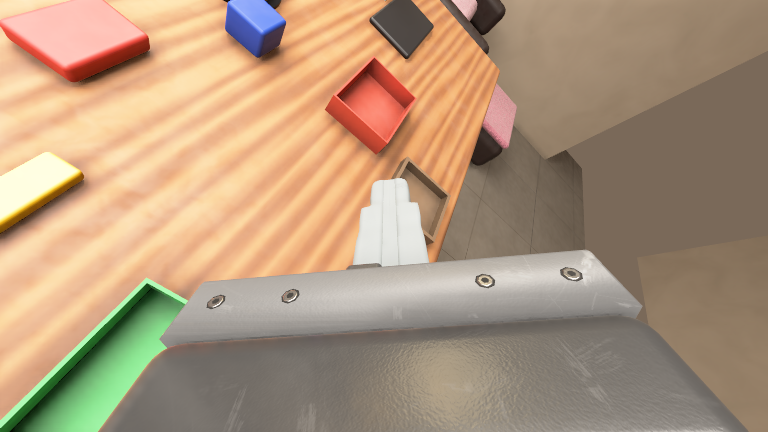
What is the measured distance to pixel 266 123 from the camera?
37.1cm

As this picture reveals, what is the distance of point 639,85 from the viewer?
7.061 feet

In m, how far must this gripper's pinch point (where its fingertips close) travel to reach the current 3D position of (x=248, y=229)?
0.220

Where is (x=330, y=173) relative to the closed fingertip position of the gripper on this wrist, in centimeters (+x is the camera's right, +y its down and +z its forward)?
(-8.1, -4.9, 23.6)

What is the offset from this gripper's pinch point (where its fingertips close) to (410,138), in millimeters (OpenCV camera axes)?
(46, -134, 361)

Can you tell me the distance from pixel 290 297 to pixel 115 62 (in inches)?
15.13

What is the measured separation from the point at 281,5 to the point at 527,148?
2820 mm

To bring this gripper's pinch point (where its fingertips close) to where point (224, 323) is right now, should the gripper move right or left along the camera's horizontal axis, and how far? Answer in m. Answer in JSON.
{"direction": "left", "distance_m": 0.043}

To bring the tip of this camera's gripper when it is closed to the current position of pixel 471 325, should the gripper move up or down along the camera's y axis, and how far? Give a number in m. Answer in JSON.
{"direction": "down", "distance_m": 0.037}

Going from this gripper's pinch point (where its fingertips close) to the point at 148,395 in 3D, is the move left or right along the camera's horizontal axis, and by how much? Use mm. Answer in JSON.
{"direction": "left", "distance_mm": 50}

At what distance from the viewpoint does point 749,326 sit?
240.3 centimetres

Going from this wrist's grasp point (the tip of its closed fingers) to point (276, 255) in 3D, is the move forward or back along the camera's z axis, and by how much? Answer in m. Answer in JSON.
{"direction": "forward", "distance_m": 0.158}

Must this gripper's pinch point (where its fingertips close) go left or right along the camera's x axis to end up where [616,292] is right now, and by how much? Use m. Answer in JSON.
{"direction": "right", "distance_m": 0.048}

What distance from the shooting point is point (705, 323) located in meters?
2.624

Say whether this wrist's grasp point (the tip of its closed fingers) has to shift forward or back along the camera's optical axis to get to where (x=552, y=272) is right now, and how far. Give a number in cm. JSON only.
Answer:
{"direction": "back", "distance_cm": 9.4}

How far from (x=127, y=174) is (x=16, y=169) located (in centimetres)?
6.6

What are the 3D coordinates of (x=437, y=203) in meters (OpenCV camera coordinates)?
(0.097, -0.023, 0.500)

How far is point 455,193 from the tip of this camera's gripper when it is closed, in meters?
0.405

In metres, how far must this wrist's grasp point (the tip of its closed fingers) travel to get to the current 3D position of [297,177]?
0.241

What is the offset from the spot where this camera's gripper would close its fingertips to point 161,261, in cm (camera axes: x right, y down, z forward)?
(-21.5, 5.6, 10.0)
